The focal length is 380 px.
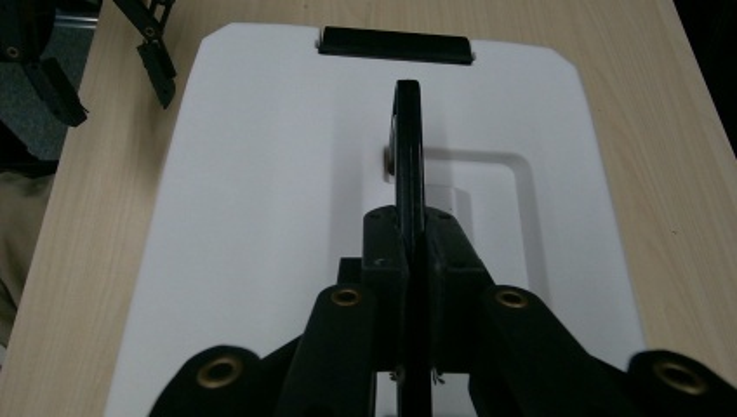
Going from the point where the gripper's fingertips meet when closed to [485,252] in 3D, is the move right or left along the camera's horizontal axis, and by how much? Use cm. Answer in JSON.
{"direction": "right", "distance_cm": 3.1}

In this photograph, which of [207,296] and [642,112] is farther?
[642,112]

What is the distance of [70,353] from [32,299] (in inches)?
1.96

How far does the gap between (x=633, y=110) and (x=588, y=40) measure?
0.089m

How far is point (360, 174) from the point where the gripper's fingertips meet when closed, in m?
0.026

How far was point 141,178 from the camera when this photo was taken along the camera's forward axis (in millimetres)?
303

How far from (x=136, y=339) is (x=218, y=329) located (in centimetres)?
2.0

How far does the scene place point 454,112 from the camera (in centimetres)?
14.4

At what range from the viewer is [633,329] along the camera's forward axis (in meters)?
0.109

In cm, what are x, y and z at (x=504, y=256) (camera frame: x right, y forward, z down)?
(4.7, 12.8, 1.6)

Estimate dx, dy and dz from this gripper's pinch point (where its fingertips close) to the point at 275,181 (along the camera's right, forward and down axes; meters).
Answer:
(-0.039, 0.010, -0.015)

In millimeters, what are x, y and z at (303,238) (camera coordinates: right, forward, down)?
(-19, 114, 9)

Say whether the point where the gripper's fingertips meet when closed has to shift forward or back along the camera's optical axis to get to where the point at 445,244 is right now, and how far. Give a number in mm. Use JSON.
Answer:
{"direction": "back", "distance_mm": 32}

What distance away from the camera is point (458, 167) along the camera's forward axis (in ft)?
0.462

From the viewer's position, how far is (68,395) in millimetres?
249

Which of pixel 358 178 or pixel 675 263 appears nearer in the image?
pixel 358 178

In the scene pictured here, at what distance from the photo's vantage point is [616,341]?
0.355 ft

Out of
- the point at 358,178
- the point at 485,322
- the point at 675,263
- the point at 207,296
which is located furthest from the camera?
the point at 675,263

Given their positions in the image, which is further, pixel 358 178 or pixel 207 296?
pixel 358 178

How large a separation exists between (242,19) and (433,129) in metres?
0.312

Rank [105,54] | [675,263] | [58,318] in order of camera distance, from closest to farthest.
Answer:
[58,318], [675,263], [105,54]

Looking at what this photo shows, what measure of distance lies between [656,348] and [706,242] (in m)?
0.111

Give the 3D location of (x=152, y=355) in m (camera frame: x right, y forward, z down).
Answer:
(-0.054, 0.094, 0.037)

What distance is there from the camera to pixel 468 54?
0.505 ft

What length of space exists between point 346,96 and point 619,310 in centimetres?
11.5

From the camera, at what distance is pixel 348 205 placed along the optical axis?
122 millimetres

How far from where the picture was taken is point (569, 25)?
398 millimetres
